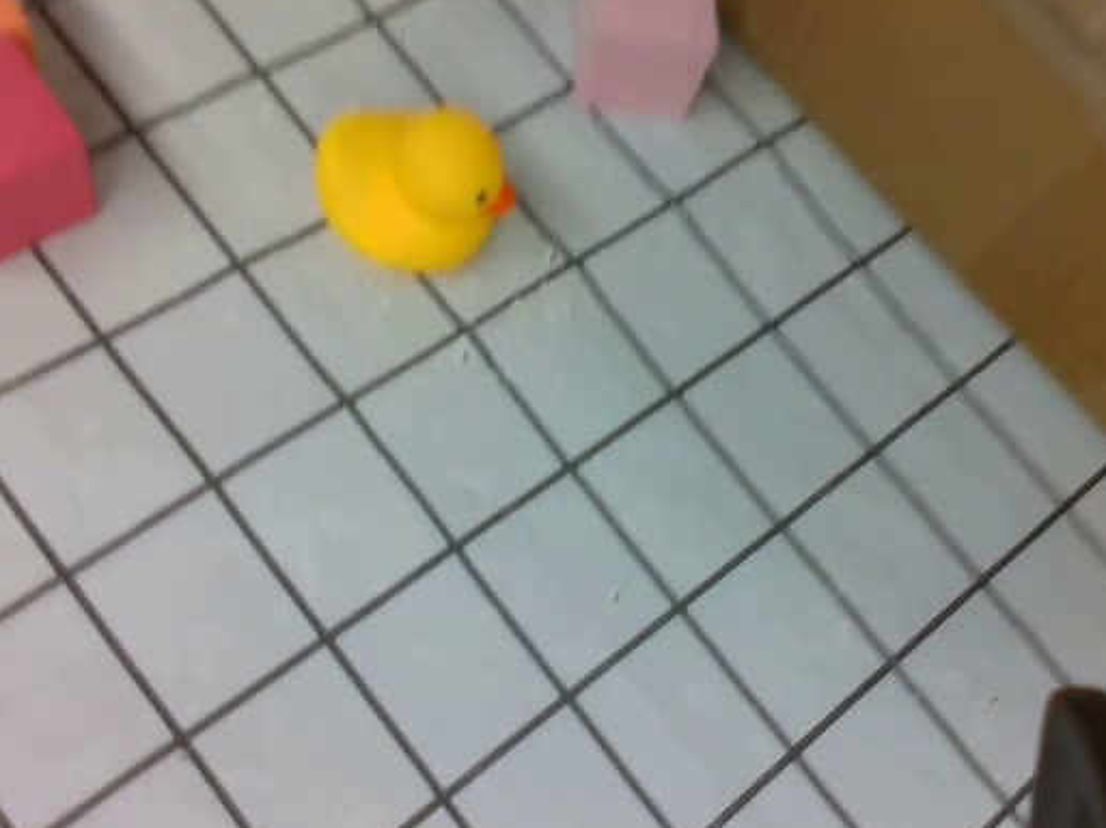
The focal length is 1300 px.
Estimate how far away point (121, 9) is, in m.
0.369
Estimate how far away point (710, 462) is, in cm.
36.8
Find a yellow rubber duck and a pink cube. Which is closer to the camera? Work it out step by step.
Yellow rubber duck: pixel (415, 190), depth: about 33.8 cm
Pink cube: pixel (645, 14), depth: about 37.2 cm
Depths: 33.8 < 37.2
Answer: yellow rubber duck
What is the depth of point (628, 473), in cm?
36.0
